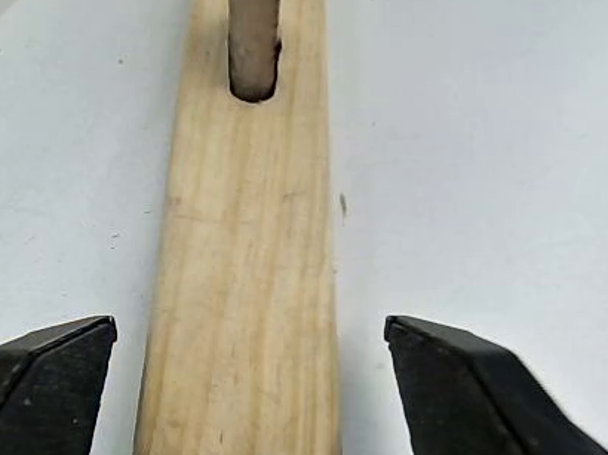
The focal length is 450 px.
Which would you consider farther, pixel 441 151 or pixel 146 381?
pixel 441 151

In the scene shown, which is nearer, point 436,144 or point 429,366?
point 429,366

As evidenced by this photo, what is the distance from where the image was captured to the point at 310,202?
110mm

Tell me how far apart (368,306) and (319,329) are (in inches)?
1.40

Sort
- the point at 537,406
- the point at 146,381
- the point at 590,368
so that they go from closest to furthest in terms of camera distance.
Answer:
1. the point at 537,406
2. the point at 146,381
3. the point at 590,368

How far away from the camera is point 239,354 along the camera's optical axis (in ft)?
0.286

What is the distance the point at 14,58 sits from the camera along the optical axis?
0.155m

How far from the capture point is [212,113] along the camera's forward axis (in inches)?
4.64

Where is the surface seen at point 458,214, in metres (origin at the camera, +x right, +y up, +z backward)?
(0.045, 0.003, -0.142)

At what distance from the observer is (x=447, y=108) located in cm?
16.0

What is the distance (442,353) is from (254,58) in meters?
0.080

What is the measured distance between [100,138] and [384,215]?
0.091 meters

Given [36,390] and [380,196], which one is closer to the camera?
[36,390]

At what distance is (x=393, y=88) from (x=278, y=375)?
0.113 m

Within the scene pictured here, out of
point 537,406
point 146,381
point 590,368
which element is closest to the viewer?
point 537,406

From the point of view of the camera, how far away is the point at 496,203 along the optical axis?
145 mm

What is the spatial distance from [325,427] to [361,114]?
10.6 centimetres

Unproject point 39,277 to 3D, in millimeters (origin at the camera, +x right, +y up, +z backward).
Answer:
(-73, -14, -118)

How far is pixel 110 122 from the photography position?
5.71 inches

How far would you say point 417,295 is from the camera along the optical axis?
12.8 centimetres

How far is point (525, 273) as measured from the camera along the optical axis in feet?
0.442

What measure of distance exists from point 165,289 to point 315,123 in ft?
0.188

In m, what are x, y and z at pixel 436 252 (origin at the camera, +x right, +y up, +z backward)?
(0.038, -0.008, -0.135)
